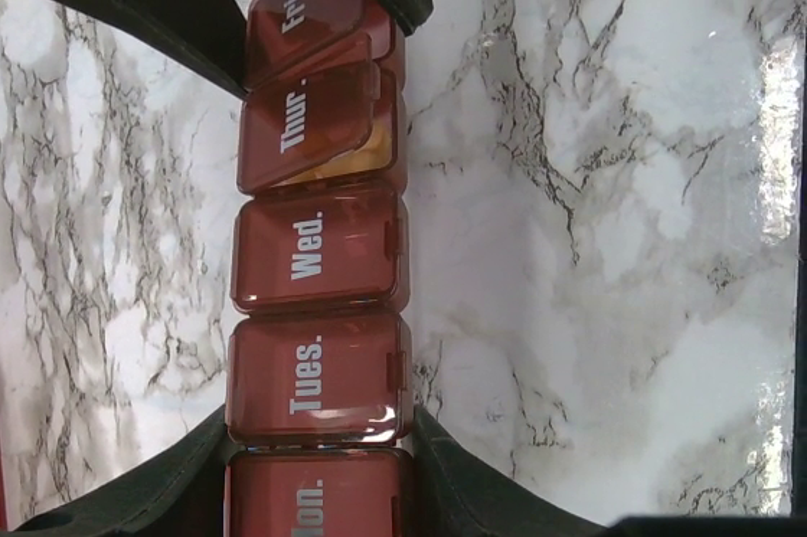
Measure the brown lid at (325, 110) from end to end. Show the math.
Actual size ≈ 3.7 cm
Opposite edges: (239, 149), (380, 86)
Size in pixels = √((380 - 239)² + (149 - 86)²) = 154 px
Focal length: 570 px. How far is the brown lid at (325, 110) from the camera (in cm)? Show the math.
Distance from the camera = focal length × actual size / size in pixels = 570 × 3.7 / 154 = 13.7 cm
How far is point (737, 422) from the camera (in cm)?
16.8
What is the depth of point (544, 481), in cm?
19.1
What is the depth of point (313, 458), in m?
0.115
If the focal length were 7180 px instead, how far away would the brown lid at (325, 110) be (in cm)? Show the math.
Distance from the camera = focal length × actual size / size in pixels = 7180 × 3.7 / 154 = 172.5 cm
